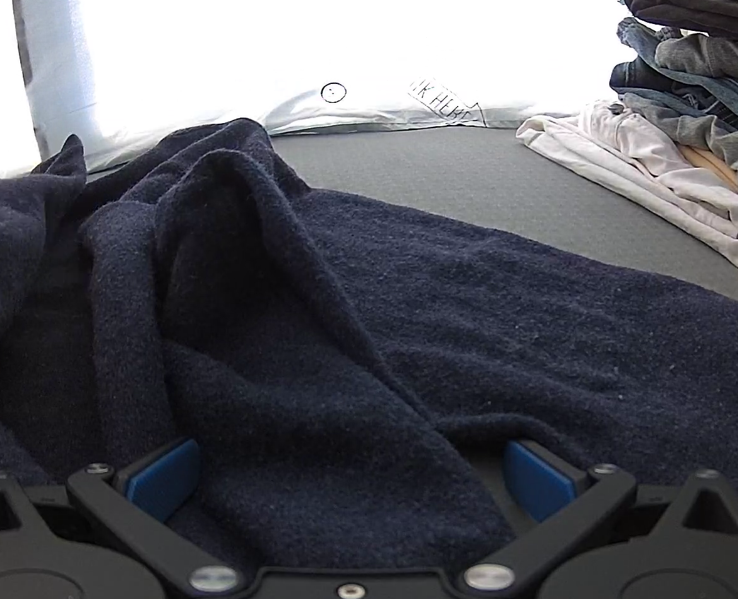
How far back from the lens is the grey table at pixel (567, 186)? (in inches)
Approximately 14.7 in.
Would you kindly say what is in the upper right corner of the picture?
It is a stack of folded clothes.
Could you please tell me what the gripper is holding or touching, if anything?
The gripper's jaws are around part of a dark navy fabric item, but it does not appear to be gripped firmly.
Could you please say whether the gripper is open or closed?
It is open.
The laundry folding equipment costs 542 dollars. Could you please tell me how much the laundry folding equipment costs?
The laundry folding equipment costs 542 dollars.
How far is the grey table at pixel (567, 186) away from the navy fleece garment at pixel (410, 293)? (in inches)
Approximately 9.2 in.
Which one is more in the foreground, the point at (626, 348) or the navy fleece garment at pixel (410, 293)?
The point at (626, 348).
